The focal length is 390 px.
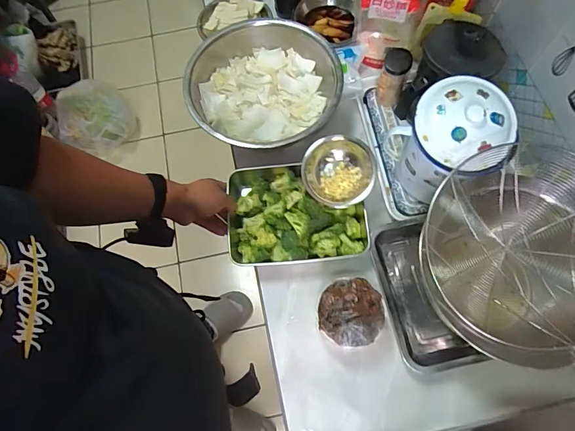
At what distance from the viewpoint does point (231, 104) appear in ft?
2.648

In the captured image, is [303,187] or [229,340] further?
[229,340]

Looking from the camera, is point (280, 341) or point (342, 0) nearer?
point (280, 341)

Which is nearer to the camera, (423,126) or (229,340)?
(423,126)

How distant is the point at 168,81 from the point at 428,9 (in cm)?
138.6

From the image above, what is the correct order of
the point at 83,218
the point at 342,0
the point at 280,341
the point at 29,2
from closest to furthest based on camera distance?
1. the point at 83,218
2. the point at 280,341
3. the point at 342,0
4. the point at 29,2

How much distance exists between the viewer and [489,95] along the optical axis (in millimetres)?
623

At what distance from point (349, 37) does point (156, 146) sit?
1.120 metres

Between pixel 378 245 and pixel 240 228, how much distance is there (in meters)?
0.263

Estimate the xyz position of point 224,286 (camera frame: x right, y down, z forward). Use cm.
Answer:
(-23.1, 25.9, 141.7)

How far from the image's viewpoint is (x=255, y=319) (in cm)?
140.7

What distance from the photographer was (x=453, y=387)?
2.098 feet

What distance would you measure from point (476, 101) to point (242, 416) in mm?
1160

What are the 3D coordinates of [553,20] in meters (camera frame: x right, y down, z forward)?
(0.431, -0.315, 0.626)

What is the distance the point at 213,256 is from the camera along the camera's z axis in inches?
58.13

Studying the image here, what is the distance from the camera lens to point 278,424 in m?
1.267

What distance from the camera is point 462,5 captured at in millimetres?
719

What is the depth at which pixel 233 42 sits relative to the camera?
0.843 m

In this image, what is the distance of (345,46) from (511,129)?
401mm

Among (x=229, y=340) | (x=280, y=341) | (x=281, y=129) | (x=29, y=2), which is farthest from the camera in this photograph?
(x=29, y=2)

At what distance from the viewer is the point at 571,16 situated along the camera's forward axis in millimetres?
592

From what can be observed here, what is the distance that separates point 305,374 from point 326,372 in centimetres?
3.7

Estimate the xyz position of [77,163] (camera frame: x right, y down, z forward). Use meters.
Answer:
(-0.262, -0.064, 0.481)
